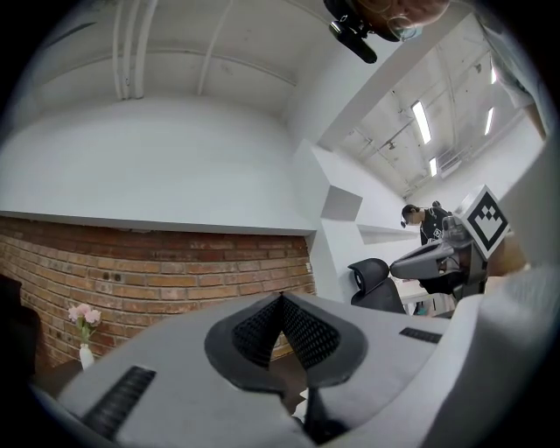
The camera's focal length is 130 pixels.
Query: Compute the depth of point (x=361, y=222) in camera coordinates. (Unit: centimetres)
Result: Around 115.7 cm.
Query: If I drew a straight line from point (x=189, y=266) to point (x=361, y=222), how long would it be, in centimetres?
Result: Somewhere around 138.3 cm.
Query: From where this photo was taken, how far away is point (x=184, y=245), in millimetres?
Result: Its depth is about 568 mm.
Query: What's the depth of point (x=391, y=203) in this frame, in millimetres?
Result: Depth: 2275 mm.
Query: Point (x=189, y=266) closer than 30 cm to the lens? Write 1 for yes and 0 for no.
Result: 0
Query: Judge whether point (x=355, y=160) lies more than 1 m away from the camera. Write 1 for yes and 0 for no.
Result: 1
